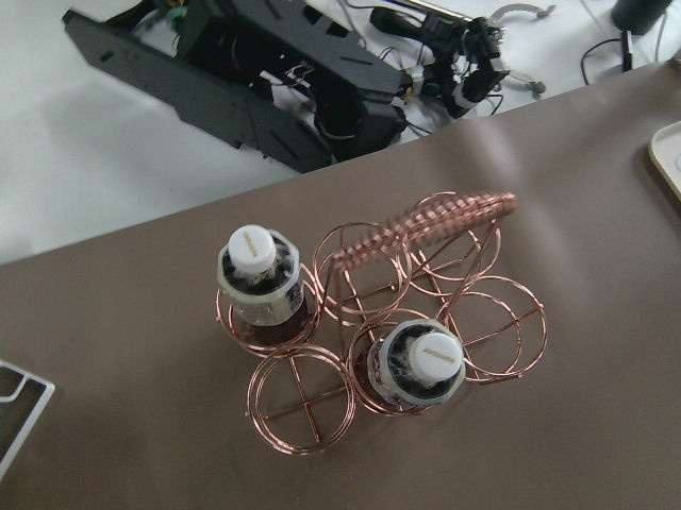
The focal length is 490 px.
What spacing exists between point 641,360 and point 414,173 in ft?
1.06

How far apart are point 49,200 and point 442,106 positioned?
56.9cm

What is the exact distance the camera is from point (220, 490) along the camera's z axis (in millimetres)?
474

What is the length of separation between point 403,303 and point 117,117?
498mm

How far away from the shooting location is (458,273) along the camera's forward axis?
0.56 m

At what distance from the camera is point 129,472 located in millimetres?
475

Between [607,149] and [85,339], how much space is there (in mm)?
644

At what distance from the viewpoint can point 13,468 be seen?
472 mm

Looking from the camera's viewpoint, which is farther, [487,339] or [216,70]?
[216,70]

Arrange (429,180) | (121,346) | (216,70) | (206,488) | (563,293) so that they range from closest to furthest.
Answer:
(206,488)
(121,346)
(563,293)
(429,180)
(216,70)

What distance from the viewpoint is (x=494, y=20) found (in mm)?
793

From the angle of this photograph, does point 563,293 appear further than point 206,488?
Yes

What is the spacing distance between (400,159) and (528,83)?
0.30 meters

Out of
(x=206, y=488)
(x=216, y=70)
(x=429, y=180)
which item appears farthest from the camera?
(x=216, y=70)

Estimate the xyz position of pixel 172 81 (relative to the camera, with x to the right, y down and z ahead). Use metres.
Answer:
(-0.210, -0.221, 0.617)

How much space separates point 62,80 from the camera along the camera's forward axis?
73.2cm

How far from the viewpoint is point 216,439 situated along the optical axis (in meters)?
0.49

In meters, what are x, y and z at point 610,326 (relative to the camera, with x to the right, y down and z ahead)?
(0.296, 0.076, 0.544)

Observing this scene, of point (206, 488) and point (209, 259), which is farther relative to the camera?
point (209, 259)

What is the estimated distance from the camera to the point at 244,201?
57.5 cm

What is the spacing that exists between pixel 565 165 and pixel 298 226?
33.5 centimetres

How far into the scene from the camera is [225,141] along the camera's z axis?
701mm

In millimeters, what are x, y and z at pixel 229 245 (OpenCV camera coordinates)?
(-75, -8, 332)
